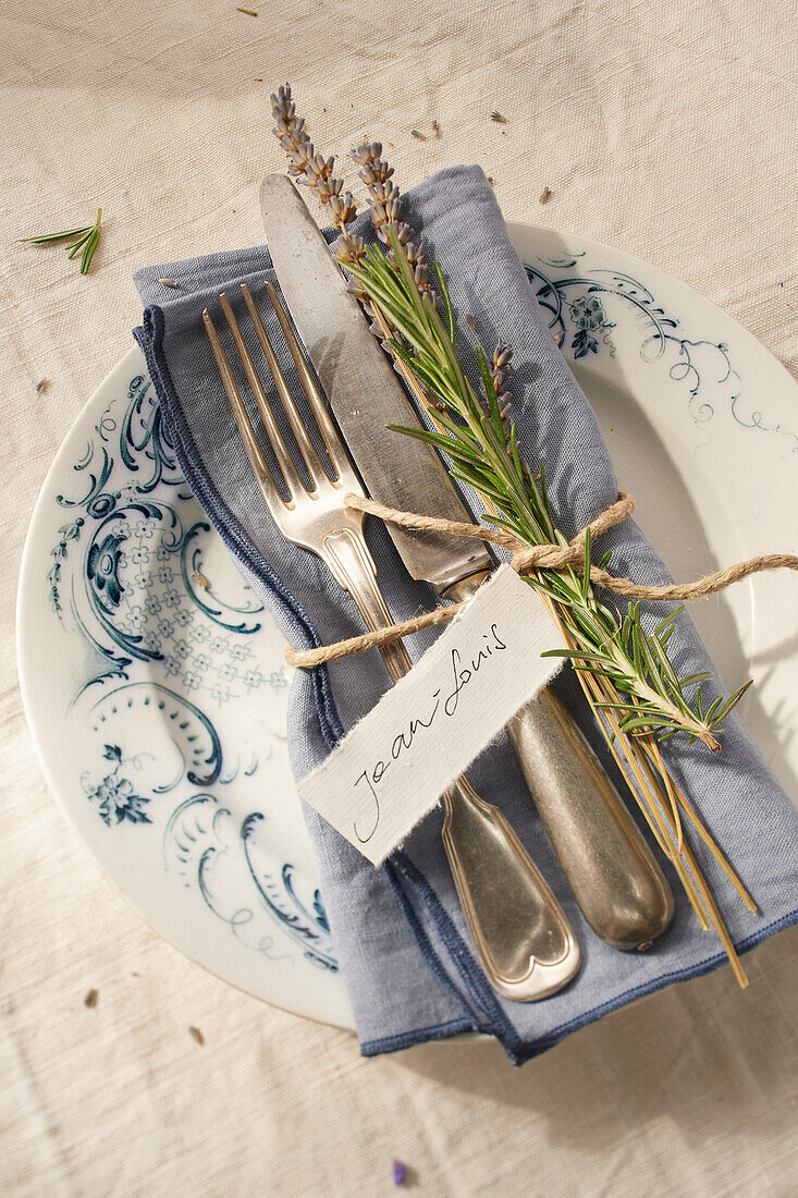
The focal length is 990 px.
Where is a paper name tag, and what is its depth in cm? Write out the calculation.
Location: (438, 717)
Edges: (340, 831), (538, 599)
Size in the image = √((538 - 340)² + (831 - 599)²) = 305 px
Actual size ≈ 7.5 cm
Distance = focal length × actual size / size in the image = 990 × 7.5 / 305 = 24.3 cm
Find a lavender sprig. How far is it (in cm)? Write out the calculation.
Location: (310, 160)
Edges: (272, 94), (357, 259)
Size in the image = √((357 - 272)² + (259 - 94)²) = 186 px
Actual size ≈ 5.4 cm
Distance = focal length × actual size / size in the image = 990 × 5.4 / 186 = 28.7 cm
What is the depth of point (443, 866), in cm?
26.0
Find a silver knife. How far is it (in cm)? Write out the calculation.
Location: (457, 571)
Edges: (266, 181), (650, 942)
Size in the image = √((650 - 266)² + (942 - 181)²) = 852 px
Actual size ≈ 23.5 cm
Distance = focal length × actual size / size in the image = 990 × 23.5 / 852 = 27.3 cm
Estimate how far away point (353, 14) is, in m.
0.379
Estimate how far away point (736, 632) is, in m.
0.286
